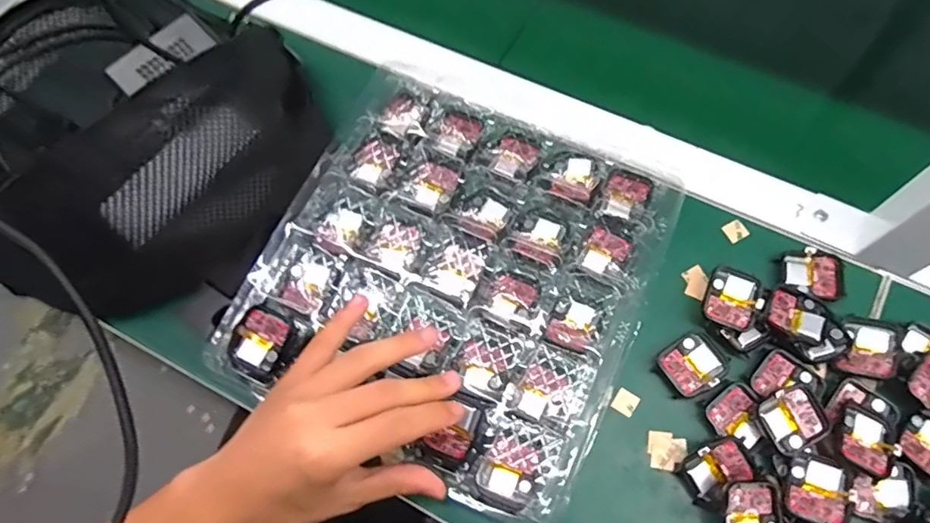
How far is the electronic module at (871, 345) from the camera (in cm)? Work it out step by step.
Endpoints: (834, 362), (899, 361)
Real size ≈ 4.4 cm
Apparent size = √((899 - 834)² + (362 - 361)²) = 65 px
Focal length ≈ 510 px
Depth = focal length · real size / apparent size = 510 · 4.4 / 65 = 34.5 cm
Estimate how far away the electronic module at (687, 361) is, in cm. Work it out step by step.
Endpoints: (673, 342), (710, 390)
Real size ≈ 4.2 cm
Apparent size = √((710 - 673)² + (390 - 342)²) = 61 px
Depth = focal length · real size / apparent size = 510 · 4.2 / 61 = 35.1 cm
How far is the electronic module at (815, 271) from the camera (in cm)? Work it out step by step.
Endpoints: (781, 274), (842, 274)
Real size ≈ 4.4 cm
Apparent size = 842 - 781 = 61 px
Depth = focal length · real size / apparent size = 510 · 4.4 / 61 = 36.8 cm
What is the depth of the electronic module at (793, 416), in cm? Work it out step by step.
Endpoints: (776, 393), (811, 446)
Real size ≈ 4.1 cm
Apparent size = √((811 - 776)² + (446 - 393)²) = 64 px
Depth = focal length · real size / apparent size = 510 · 4.1 / 64 = 32.7 cm
